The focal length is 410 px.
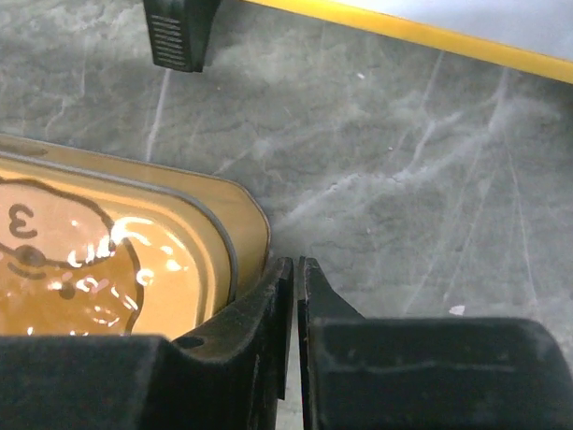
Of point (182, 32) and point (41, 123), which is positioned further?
point (41, 123)

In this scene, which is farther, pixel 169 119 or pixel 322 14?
pixel 169 119

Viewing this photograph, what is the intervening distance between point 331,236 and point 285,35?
0.244 ft

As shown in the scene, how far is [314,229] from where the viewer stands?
6.01 inches

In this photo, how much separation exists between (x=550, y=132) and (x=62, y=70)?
0.591 ft

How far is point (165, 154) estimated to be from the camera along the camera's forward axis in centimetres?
15.7

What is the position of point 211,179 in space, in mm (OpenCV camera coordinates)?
(-27, -13, 149)

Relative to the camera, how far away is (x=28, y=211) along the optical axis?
0.133 metres

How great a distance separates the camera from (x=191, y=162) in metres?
0.156

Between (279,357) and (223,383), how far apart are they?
60 mm

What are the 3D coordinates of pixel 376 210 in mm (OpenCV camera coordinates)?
(33, -2, 148)

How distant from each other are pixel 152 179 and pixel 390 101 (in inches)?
3.41

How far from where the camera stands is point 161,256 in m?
0.128

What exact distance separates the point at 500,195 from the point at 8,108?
19.0cm

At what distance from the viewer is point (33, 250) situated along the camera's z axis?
5.35 inches

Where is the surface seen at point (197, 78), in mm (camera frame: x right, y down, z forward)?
(-32, -50, 151)

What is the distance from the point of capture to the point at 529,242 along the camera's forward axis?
5.56 inches

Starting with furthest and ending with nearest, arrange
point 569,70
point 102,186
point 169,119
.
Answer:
point 169,119 > point 102,186 > point 569,70

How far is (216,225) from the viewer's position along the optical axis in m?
0.132

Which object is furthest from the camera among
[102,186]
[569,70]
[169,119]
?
[169,119]

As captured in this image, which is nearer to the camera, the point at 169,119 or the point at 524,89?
the point at 524,89

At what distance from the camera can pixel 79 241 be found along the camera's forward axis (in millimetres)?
132

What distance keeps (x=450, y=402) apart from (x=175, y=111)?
0.477ft
